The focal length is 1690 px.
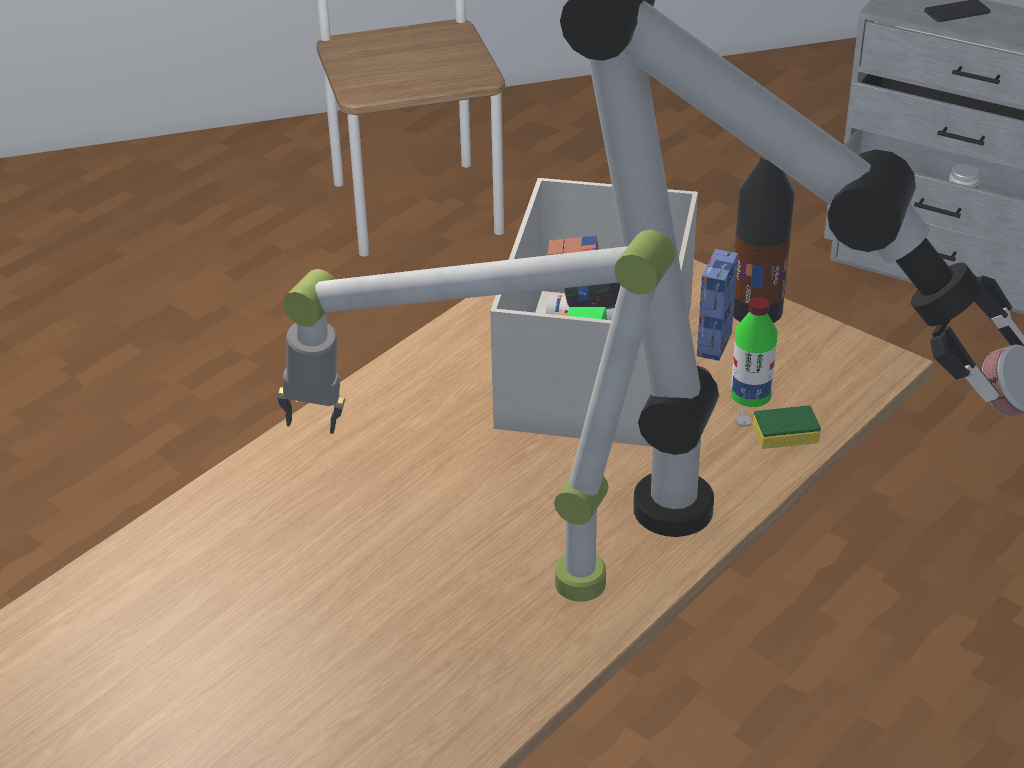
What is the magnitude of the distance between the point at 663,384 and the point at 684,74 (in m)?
0.457

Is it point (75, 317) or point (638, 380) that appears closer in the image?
point (638, 380)

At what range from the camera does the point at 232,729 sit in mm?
2122

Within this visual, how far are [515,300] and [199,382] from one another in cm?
173.4

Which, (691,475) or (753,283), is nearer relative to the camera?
(691,475)

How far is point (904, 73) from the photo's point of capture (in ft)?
13.517

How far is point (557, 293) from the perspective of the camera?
9.398 feet

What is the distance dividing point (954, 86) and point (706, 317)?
1707 mm

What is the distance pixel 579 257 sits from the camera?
1975 millimetres

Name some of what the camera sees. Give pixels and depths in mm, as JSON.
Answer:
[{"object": "sponge", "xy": [786, 427], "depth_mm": 2530}, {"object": "box", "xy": [717, 304], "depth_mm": 2648}]

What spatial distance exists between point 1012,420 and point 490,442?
188.0 centimetres

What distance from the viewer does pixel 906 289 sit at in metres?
4.430

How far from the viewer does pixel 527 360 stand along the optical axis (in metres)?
2.493

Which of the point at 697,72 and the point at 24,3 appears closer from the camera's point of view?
the point at 697,72

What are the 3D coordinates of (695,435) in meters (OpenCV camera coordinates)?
(0.246, 0.069, 2.269)

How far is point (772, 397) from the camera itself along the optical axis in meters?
2.636

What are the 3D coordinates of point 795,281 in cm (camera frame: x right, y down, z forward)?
(74.9, -27.1, 446.7)

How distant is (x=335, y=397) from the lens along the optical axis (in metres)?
2.302
